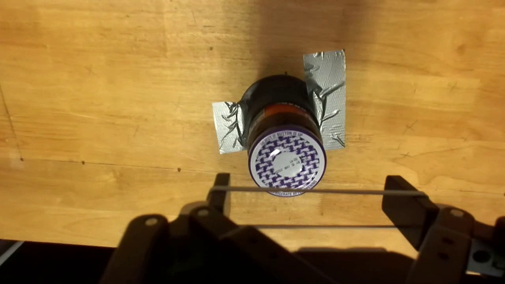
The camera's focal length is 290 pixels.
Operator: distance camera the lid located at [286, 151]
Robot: 232 millimetres
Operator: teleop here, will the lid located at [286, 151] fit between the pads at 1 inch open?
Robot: no
